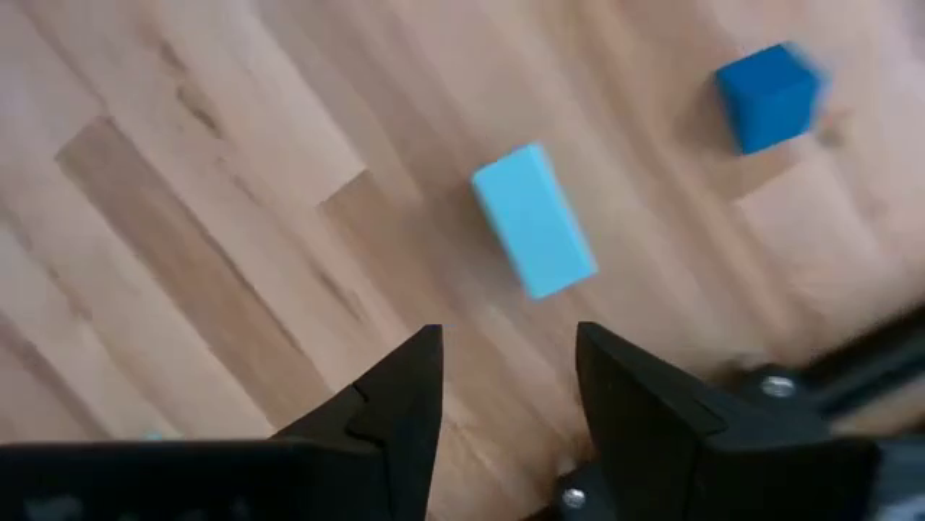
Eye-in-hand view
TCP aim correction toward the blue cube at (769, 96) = 11.2 cm to the right and 5.2 cm up
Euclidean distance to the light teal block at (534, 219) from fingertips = 9.6 cm
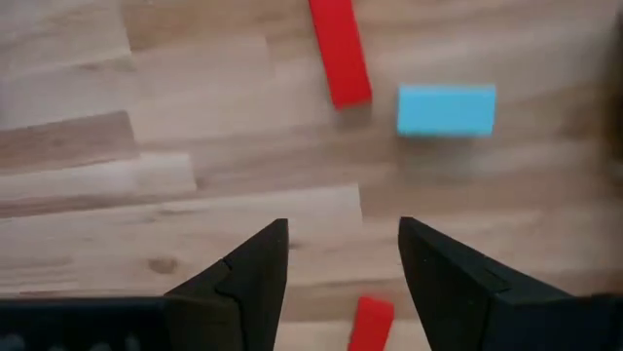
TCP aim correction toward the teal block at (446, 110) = 7.4 cm to the right and 2.4 cm up
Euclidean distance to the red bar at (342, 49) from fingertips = 15.8 cm
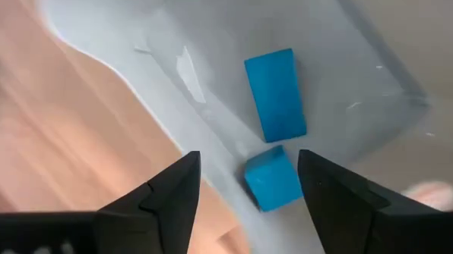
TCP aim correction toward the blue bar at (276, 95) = 2.0 cm to the right and 1.4 cm up
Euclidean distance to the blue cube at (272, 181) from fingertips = 5.3 cm
